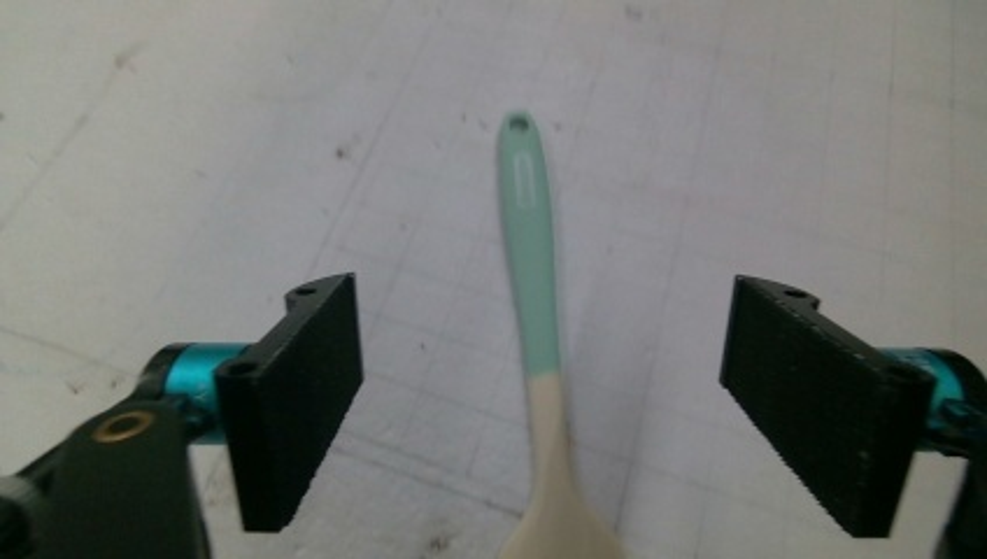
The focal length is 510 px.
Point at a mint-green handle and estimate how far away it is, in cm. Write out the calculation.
Pixel: (524, 203)
Edge pixels: (505, 245), (552, 242)
Span in pixels = √((552 − 505)² + (245 − 242)²) = 47 px
Physical span ≈ 1.7 cm
Distance from the camera = focal length × physical span / span in pixels = 510 × 1.7 / 47 = 18.4 cm
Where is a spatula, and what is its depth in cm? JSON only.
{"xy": [564, 529], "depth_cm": 15.0}
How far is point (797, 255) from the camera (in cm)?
18.3
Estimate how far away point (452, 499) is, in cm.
15.5
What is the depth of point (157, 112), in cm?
21.5
